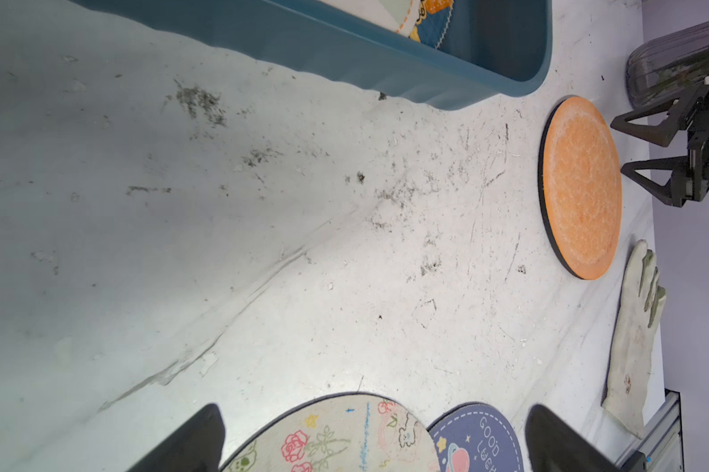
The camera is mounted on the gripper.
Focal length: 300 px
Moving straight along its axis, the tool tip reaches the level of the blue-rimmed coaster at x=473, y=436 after 0.101 m.
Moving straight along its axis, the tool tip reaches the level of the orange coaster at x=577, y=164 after 0.316 m.
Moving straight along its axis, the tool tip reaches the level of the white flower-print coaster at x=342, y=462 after 0.053 m.
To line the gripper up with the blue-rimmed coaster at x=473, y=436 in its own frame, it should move 0.080 m right and 0.162 m down.
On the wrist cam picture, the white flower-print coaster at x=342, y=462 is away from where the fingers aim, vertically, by 0.113 m down.
